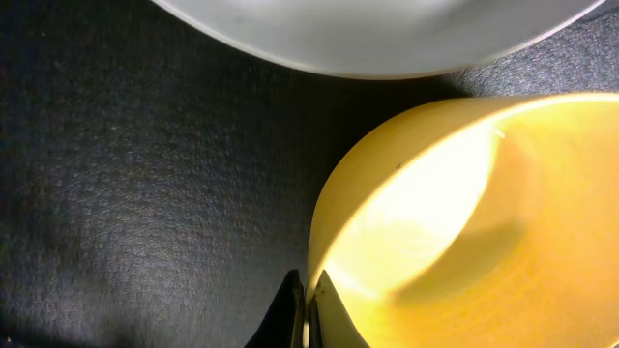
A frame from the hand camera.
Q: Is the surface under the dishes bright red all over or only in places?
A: It's not red; it's black or dark.
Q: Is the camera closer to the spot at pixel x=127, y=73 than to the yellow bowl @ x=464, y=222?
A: Yes
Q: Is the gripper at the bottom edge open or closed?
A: Closed, or nearly closed
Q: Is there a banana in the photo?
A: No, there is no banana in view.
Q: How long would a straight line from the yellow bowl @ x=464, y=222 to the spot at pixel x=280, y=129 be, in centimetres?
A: 8.8 cm
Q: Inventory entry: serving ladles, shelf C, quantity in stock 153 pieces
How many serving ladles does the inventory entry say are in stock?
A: 153 pieces
